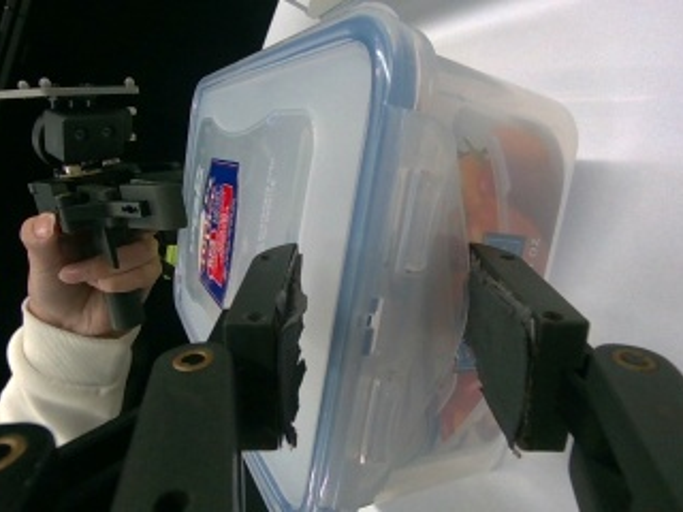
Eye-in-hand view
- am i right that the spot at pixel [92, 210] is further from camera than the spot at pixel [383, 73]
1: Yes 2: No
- 1: Yes
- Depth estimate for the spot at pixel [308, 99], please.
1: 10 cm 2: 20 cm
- 1: 10 cm
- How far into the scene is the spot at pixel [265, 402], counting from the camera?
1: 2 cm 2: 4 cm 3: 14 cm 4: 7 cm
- 4: 7 cm
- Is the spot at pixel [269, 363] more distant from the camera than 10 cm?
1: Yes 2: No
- 2: No
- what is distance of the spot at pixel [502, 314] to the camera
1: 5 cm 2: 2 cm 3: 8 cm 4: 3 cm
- 3: 8 cm
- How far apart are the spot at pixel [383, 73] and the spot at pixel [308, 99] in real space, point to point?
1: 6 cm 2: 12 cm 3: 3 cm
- 3: 3 cm
